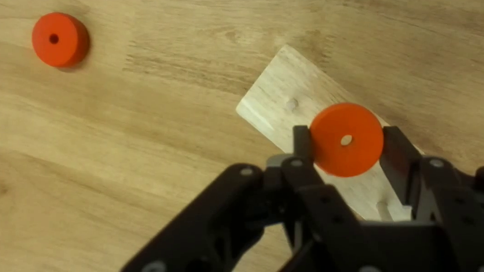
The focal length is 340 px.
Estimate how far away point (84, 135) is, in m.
0.24
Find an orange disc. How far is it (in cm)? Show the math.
Pixel: (347, 157)
Edges: (341, 103), (353, 175)
Size in pixels = √((353 − 341)² + (175 − 103)²) = 73 px
True size ≈ 3.7 cm
Depth = focal length × true size ÷ size in pixels = 340 × 3.7 ÷ 73 = 17.2 cm
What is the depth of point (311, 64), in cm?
20.6
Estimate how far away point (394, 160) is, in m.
0.15
